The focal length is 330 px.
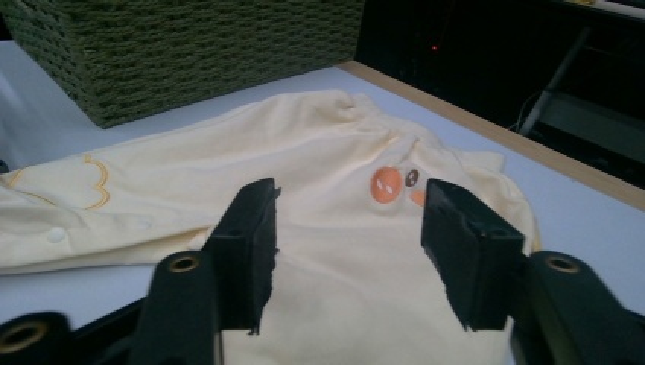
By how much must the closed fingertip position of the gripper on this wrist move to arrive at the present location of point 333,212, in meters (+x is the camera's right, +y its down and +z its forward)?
(0.000, 0.015, 0.132)

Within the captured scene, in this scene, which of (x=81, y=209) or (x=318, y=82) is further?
(x=318, y=82)

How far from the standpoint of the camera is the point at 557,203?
31.1 centimetres

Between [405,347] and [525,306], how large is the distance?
0.139 m

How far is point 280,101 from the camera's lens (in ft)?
1.083

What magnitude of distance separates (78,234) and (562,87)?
1.771 metres

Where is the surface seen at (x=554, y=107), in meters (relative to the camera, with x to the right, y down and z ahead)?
(1.031, -0.333, 1.455)

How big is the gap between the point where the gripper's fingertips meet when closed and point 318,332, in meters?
0.106

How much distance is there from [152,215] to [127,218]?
0.050 feet

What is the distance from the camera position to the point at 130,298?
186 millimetres

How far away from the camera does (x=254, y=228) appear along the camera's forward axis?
0.239ft

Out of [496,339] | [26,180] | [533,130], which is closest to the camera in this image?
[496,339]

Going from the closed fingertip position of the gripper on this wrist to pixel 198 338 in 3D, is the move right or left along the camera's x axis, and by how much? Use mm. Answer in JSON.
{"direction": "left", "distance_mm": 27}

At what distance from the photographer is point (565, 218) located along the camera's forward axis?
0.968ft

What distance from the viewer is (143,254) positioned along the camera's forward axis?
201mm

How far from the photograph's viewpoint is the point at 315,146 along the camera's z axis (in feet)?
0.959

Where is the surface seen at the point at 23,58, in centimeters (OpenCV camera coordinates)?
(-35.1, -14.6, 38.7)

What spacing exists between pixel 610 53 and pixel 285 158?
5.155ft

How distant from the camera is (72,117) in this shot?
313 mm

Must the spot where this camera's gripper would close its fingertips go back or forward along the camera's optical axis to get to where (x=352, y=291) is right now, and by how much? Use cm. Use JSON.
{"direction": "forward", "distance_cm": 9.5}

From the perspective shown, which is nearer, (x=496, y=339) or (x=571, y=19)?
(x=496, y=339)

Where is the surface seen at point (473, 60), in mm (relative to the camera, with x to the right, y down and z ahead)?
(782, -630, 1695)

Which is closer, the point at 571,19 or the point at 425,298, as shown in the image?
the point at 425,298

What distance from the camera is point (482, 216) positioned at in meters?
0.076

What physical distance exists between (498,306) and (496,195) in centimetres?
22.1

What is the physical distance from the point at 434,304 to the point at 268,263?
162 millimetres

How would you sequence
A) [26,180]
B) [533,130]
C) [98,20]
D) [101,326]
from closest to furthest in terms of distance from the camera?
1. [101,326]
2. [26,180]
3. [98,20]
4. [533,130]
